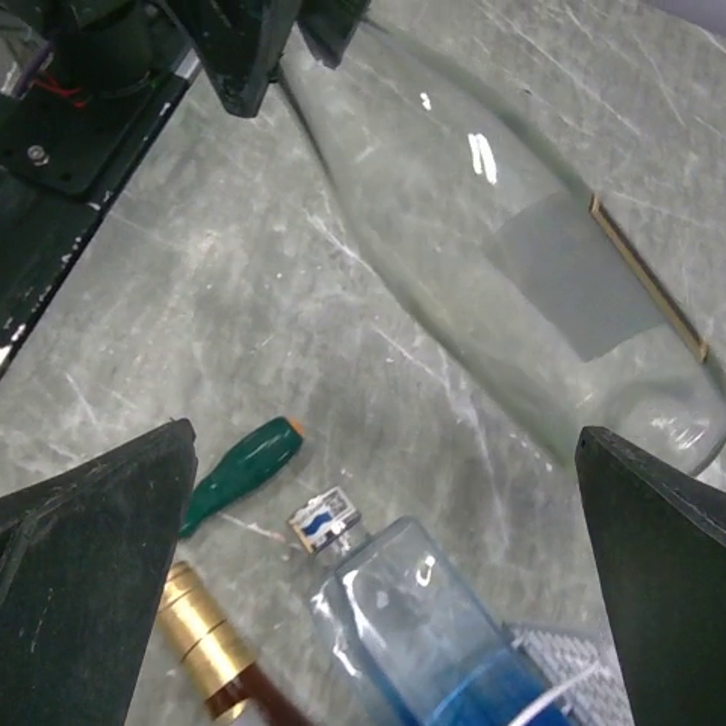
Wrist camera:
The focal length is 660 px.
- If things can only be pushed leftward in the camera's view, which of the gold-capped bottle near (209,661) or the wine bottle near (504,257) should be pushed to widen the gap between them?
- The gold-capped bottle
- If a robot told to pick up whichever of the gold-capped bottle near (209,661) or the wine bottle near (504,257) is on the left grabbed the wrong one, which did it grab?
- The wine bottle
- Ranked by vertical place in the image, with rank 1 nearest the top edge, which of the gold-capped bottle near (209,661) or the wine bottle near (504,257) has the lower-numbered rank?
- The wine bottle
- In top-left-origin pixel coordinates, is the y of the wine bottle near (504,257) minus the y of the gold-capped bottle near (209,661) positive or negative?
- Negative
